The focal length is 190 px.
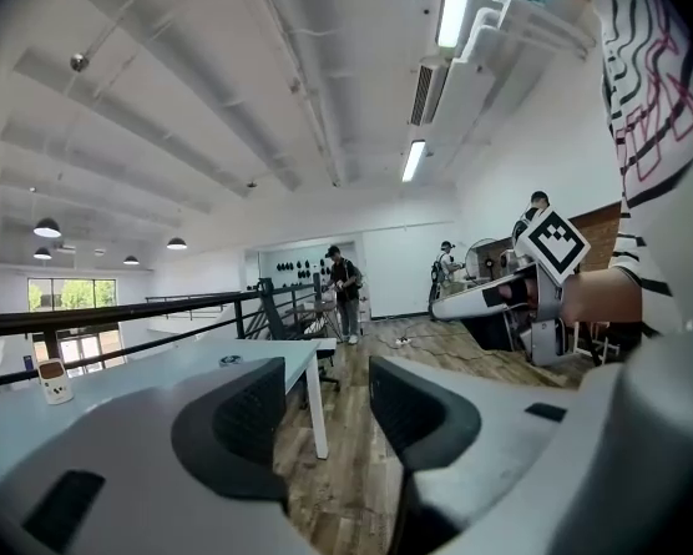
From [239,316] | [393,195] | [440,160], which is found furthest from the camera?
[393,195]

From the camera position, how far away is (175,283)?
5.031 meters

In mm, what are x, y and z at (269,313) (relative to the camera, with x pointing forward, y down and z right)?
(1606, 333, -686)

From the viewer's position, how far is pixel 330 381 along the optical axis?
1.824 m

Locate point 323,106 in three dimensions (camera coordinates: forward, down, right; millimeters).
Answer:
(2096, -2445, -291)

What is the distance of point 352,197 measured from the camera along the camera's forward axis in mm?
4712

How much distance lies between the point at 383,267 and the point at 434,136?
10.044 ft

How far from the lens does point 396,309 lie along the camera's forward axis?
15.193ft

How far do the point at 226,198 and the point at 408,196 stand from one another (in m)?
5.169

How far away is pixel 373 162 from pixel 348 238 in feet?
6.855

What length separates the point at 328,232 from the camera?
4808 mm

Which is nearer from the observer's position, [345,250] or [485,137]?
[485,137]

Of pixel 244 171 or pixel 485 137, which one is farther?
pixel 244 171

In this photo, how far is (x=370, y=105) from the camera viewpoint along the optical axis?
2.285 m

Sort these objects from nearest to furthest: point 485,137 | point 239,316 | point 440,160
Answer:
point 239,316, point 485,137, point 440,160

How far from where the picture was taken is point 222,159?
10.068ft

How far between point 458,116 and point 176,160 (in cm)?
523.9

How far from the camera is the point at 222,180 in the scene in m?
3.704

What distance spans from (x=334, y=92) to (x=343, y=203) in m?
2.822

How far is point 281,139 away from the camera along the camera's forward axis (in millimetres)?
2883

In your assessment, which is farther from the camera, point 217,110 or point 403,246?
point 403,246

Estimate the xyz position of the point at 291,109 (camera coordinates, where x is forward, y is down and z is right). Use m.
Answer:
(2.224, -2.615, -0.823)

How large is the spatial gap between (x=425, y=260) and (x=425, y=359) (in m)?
2.887
